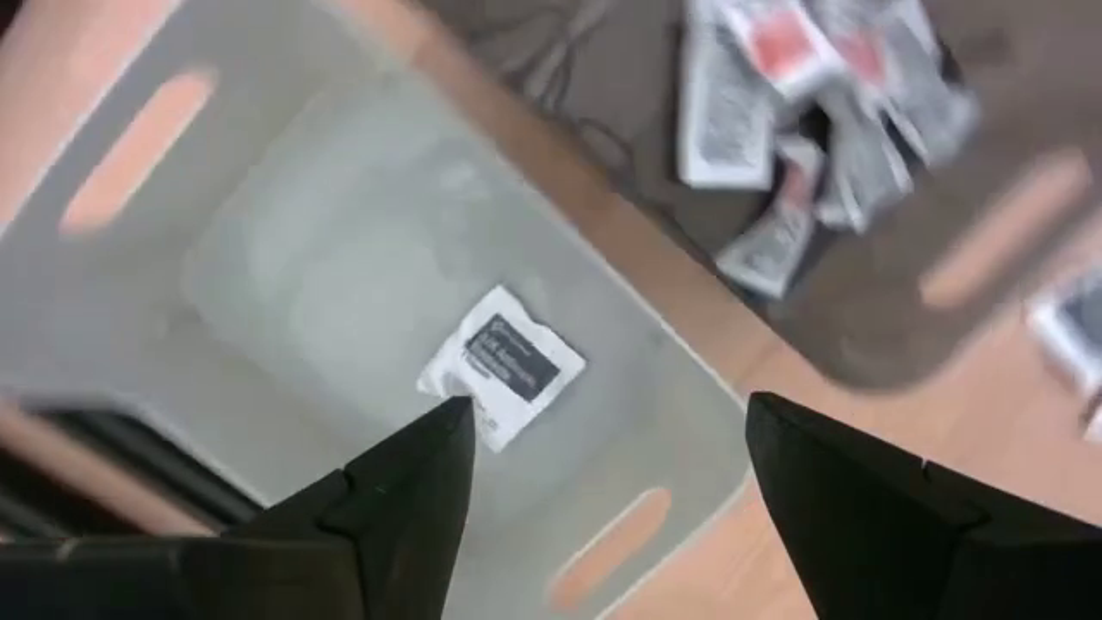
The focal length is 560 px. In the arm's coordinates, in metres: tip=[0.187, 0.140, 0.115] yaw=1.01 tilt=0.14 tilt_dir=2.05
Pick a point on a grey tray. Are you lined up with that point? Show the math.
Grey tray: at (295, 243)
Spot straight below the gripper: (561, 295)
Error right in the image: about -0.103 m
Error up in the image: about 0.023 m
Image right, in the arm's axes = (cos(yaw), sin(yaw)) = (cos(1.01), sin(1.01)) = (0.532, 0.847)
Image up, in the arm's axes = (-sin(yaw), cos(yaw)) = (-0.847, 0.532)
Move = error right * image right + error up * image up = -0.103 * (0.532, 0.847) + 0.023 * (-0.847, 0.532) = (-0.074, -0.075) m
New position = tip + move = (0.187, 0.140) + (-0.074, -0.075) = (0.113, 0.065) m
Length of the move = sqrt((-0.074)^2 + (-0.075)^2) = 0.105 m
Lined up (within 0.02 m)? 0.105 >= 0.02, so no
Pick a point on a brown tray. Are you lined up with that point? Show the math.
Brown tray: at (861, 293)
Spot straight below the gripper: (561, 295)
Error right in the image: about 0.126 m
Error up in the image: about -0.002 m
Image right, in the arm's axes = (cos(yaw), sin(yaw)) = (cos(1.01), sin(1.01)) = (0.532, 0.847)
Image up, in the arm's axes = (-sin(yaw), cos(yaw)) = (-0.847, 0.532)
Move = error right * image right + error up * image up = 0.126 * (0.532, 0.847) + (-0.002) * (-0.847, 0.532) = (0.069, 0.106) m
New position = tip + move = (0.187, 0.140) + (0.069, 0.106) = (0.256, 0.246) m
Length of the move = sqrt(0.069^2 + 0.106^2) = 0.126 m
Lined up (within 0.02 m)? 0.126 >= 0.02, so no
